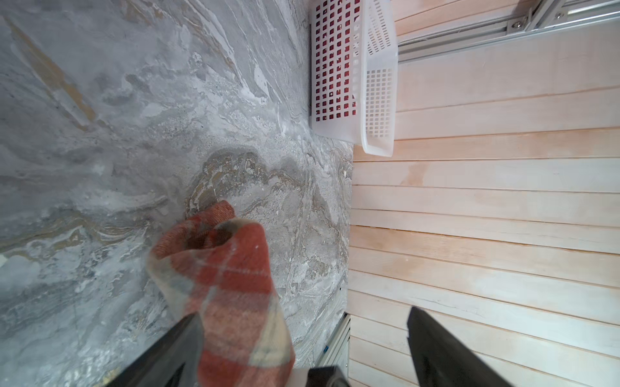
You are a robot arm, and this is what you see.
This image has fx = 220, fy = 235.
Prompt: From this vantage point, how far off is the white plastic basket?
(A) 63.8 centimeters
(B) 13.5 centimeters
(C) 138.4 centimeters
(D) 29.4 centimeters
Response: D

